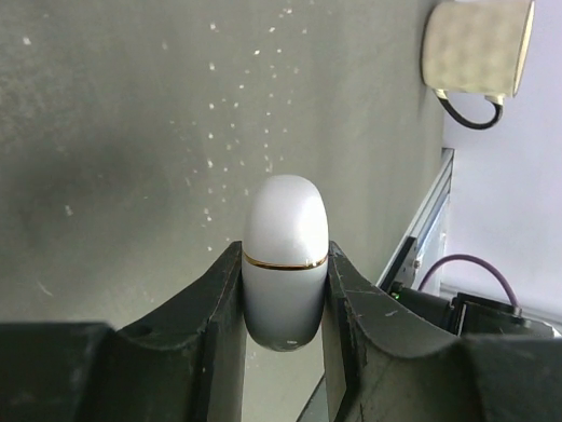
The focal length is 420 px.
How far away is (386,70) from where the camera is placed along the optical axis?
13.18 inches

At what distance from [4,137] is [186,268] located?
89mm

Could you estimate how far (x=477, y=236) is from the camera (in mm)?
724

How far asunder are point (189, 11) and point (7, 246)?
0.320ft

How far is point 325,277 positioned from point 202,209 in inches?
3.21

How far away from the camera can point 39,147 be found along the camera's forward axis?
0.374 ft

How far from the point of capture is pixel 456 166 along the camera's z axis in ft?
2.197

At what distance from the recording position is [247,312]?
0.113 m

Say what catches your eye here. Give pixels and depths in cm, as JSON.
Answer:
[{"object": "white charging case", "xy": [285, 250], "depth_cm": 10.3}]

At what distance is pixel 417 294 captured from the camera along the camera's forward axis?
1.452ft

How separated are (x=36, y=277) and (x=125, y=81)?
6.5 cm

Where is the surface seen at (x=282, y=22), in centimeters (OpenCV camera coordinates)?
(0.0, -9.0, 19.8)

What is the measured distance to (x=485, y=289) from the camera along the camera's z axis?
780 millimetres

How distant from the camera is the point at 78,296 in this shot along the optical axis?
13.6 cm

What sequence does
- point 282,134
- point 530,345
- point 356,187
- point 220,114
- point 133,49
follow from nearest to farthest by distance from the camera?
point 530,345
point 133,49
point 220,114
point 282,134
point 356,187

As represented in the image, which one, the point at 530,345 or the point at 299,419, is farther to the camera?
the point at 299,419

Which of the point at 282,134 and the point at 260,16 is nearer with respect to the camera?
the point at 260,16

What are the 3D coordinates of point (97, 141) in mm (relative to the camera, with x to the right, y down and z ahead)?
(-57, -21, 129)
